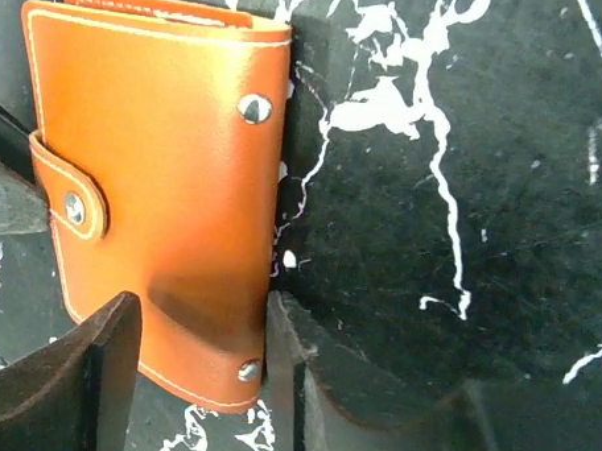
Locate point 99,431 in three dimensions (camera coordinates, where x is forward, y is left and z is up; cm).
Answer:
(9.3, 3.4, -3.5)

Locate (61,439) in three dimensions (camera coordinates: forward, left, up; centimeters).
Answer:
(7.2, 3.2, -2.8)

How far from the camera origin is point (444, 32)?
0.107m

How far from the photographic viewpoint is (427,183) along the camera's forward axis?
0.120m

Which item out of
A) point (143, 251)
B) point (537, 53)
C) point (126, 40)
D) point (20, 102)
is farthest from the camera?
point (20, 102)

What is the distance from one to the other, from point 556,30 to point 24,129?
0.147 metres

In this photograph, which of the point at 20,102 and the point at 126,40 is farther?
the point at 20,102

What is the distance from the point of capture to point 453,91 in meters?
0.111

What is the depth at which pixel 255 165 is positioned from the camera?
12.6 centimetres

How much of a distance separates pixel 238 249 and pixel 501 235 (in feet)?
0.186

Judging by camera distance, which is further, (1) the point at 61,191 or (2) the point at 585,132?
(1) the point at 61,191

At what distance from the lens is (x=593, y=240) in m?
0.108

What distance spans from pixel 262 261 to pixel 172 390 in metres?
0.056

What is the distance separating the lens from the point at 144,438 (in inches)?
8.53

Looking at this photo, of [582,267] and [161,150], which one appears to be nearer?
[582,267]

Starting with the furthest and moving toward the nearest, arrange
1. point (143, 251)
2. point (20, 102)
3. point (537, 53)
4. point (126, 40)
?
point (20, 102) > point (143, 251) > point (126, 40) > point (537, 53)

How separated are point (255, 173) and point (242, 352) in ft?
0.166

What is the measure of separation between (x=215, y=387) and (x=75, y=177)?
0.225 feet

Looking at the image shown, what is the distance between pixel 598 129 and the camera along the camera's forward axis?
10.1 cm

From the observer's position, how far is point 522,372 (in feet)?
0.407

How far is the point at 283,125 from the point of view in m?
0.127

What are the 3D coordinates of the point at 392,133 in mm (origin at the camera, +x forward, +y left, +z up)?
(119, -18, 19)

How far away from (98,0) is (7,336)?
17.7 centimetres
